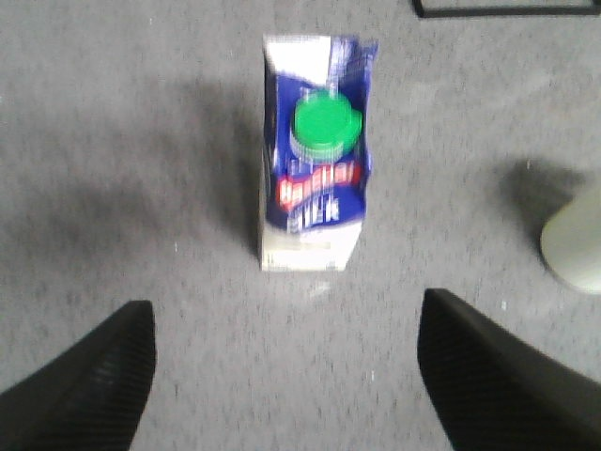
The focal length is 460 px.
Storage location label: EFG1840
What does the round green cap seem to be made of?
Plastic

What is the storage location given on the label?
The storage location is EFG1840.

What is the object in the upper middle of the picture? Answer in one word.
Carton

How much further away from here is the spot at pixel (178, 343) than the milk seen at (315, 169) (millimetres)?
121 millimeters

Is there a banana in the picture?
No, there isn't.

